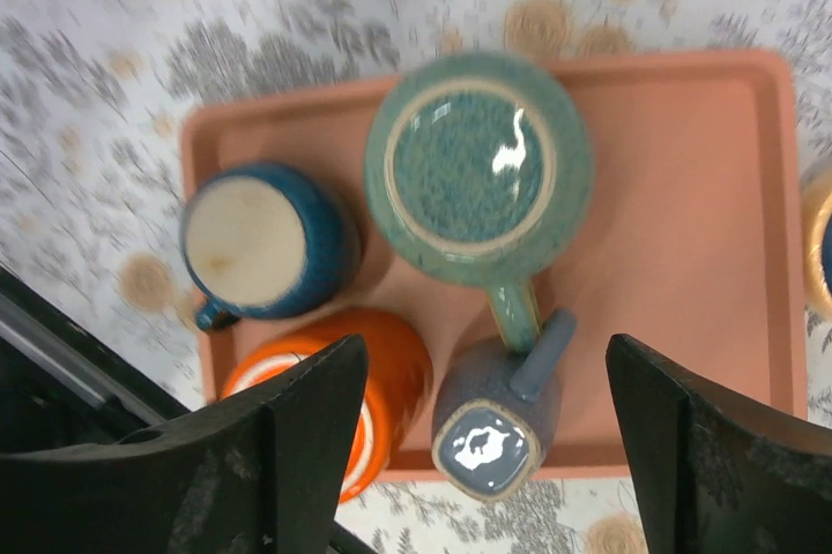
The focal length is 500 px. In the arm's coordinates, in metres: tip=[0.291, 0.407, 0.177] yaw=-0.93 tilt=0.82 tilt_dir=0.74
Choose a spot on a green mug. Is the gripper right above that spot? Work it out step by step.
Green mug: at (481, 162)
Spot straight below the gripper: (508, 311)
Gap right in the image ≈ -0.009 m
Gap up in the image ≈ 0.065 m
Image right, in the arm's axes = (cos(yaw), sin(yaw)) = (cos(-0.93), sin(-0.93)) = (0.598, -0.802)
Image up, in the arm's axes = (-sin(yaw), cos(yaw)) = (0.802, 0.598)
Move = gap right · image right + gap up · image up = -0.009 · (0.598, -0.802) + 0.065 · (0.802, 0.598) = (0.047, 0.046) m
New position = tip + move = (0.291, 0.407) + (0.047, 0.046) = (0.338, 0.453) m
Distance to move = √(0.047² + 0.046²) = 0.066 m
Lined up (within 0.02 m)? 0.066 ≥ 0.02, so no
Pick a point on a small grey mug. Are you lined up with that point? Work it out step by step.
Small grey mug: at (497, 427)
Spot straight below the gripper: (508, 311)
Gap right in the image ≈ -0.002 m
Gap up in the image ≈ -0.047 m
Image right, in the arm's axes = (cos(yaw), sin(yaw)) = (cos(-0.93), sin(-0.93)) = (0.598, -0.802)
Image up, in the arm's axes = (-sin(yaw), cos(yaw)) = (0.802, 0.598)
Move = gap right · image right + gap up · image up = -0.002 · (0.598, -0.802) + (-0.047) · (0.802, 0.598) = (-0.039, -0.027) m
New position = tip + move = (0.291, 0.407) + (-0.039, -0.027) = (0.252, 0.380) m
Distance to move = √((-0.039)² + (-0.027)²) = 0.047 m
Lined up (within 0.02 m)? 0.047 ≥ 0.02, so no
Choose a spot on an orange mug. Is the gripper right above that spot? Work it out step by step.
Orange mug: at (387, 369)
Spot straight below the gripper: (508, 311)
Gap right in the image ≈ -0.056 m
Gap up in the image ≈ -0.027 m
Image right, in the arm's axes = (cos(yaw), sin(yaw)) = (cos(-0.93), sin(-0.93)) = (0.598, -0.802)
Image up, in the arm's axes = (-sin(yaw), cos(yaw)) = (0.802, 0.598)
Move = gap right · image right + gap up · image up = -0.056 · (0.598, -0.802) + (-0.027) · (0.802, 0.598) = (-0.055, 0.029) m
New position = tip + move = (0.291, 0.407) + (-0.055, 0.029) = (0.236, 0.436) m
Distance to move = √((-0.055)² + 0.029²) = 0.062 m
Lined up (within 0.02 m)? 0.062 ≥ 0.02, so no
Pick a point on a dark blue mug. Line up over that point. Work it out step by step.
Dark blue mug: at (254, 236)
Spot straight below the gripper: (508, 311)
Gap right in the image ≈ -0.122 m
Gap up in the image ≈ 0.036 m
Image right, in the arm's axes = (cos(yaw), sin(yaw)) = (cos(-0.93), sin(-0.93)) = (0.598, -0.802)
Image up, in the arm's axes = (-sin(yaw), cos(yaw)) = (0.802, 0.598)
Move = gap right · image right + gap up · image up = -0.122 · (0.598, -0.802) + 0.036 · (0.802, 0.598) = (-0.044, 0.119) m
New position = tip + move = (0.291, 0.407) + (-0.044, 0.119) = (0.247, 0.526) m
Distance to move = √((-0.044)² + 0.119²) = 0.127 m
Lined up to begin with (within 0.02 m)? 0.127 ≥ 0.02, so no
